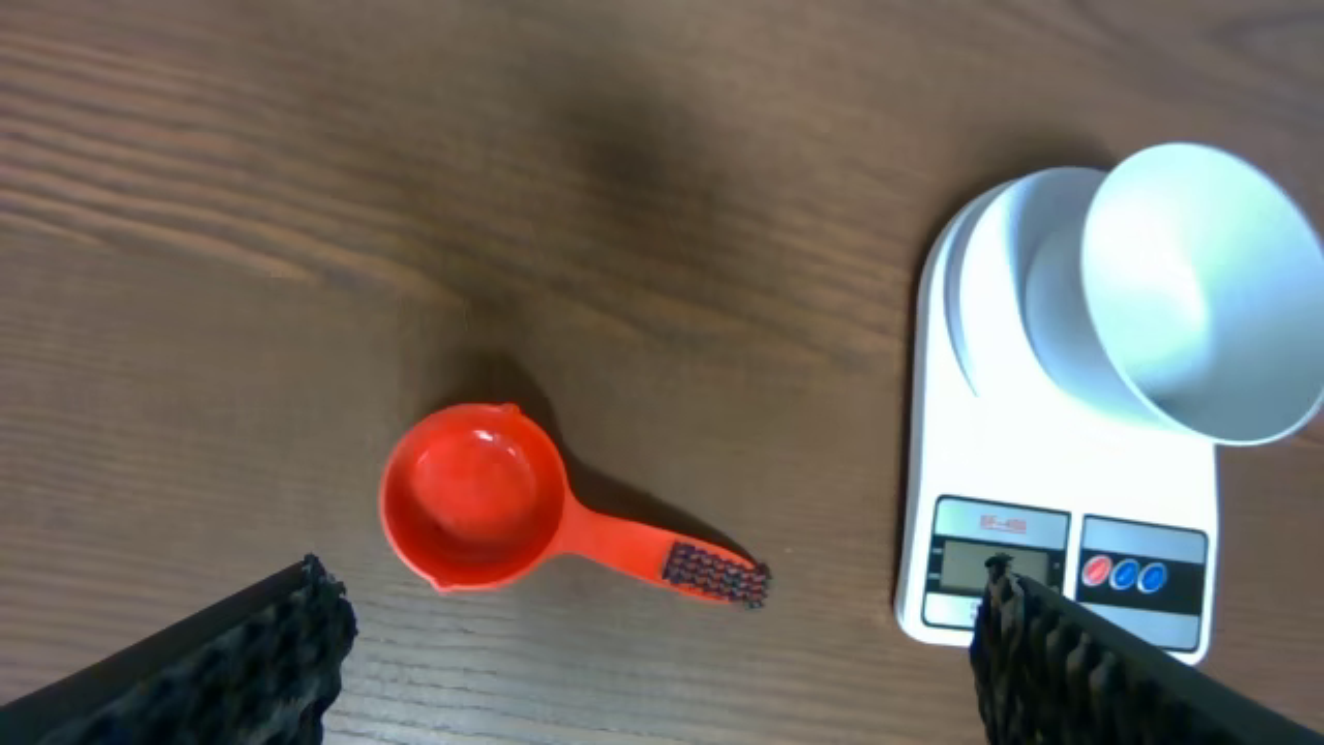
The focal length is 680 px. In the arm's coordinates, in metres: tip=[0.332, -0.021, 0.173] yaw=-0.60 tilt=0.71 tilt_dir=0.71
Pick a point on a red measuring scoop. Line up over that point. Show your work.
Red measuring scoop: pixel (485, 516)
Spot straight below the gripper: (569, 557)
Offset right in the picture ≈ -0.032 m
Offset up in the picture ≈ 0.015 m
Picture right, in the arm's axes = (cos(yaw), sin(yaw)) = (cos(-0.60), sin(-0.60)) = (0.825, -0.565)
Picture up, in the arm's axes = (-sin(yaw), cos(yaw)) = (0.565, 0.825)
Move = offset right · picture right + offset up · picture up = -0.032 · (0.825, -0.565) + 0.015 · (0.565, 0.825) = (-0.018, 0.030) m
Target = tip + move = (0.332, -0.021) + (-0.018, 0.030) = (0.314, 0.009) m
Length of the move = √((-0.018)² + 0.030²) = 0.035 m
Already lined up (within 0.02 m)? 0.035 ≥ 0.02, so no
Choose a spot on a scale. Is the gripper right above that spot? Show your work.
Scale: pixel (1064, 487)
Spot straight below the gripper: (569, 557)
Offset right in the picture ≈ 0.215 m
Offset up in the picture ≈ 0.029 m
Picture right, in the arm's axes = (cos(yaw), sin(yaw)) = (cos(-0.60), sin(-0.60)) = (0.825, -0.565)
Picture up, in the arm's axes = (-sin(yaw), cos(yaw)) = (0.565, 0.825)
Move = offset right · picture right + offset up · picture up = 0.215 · (0.825, -0.565) + 0.029 · (0.565, 0.825) = (0.194, -0.098) m
Target = tip + move = (0.332, -0.021) + (0.194, -0.098) = (0.526, -0.119) m
Length of the move = √(0.194² + (-0.098)²) = 0.217 m
Lined up (within 0.02 m)? 0.217 ≥ 0.02, so no
